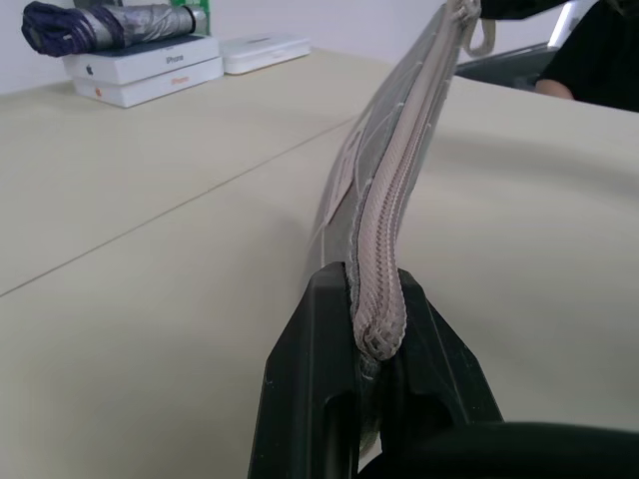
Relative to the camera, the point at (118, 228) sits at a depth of 27 cm.
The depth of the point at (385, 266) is 7 cm.
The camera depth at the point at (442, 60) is 11 cm.
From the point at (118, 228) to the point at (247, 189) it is 10 cm.
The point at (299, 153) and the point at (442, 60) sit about 27 cm from each other.
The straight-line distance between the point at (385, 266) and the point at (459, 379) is 2 cm.
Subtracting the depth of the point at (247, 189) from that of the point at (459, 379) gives -26 cm.
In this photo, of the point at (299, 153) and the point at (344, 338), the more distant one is the point at (299, 153).
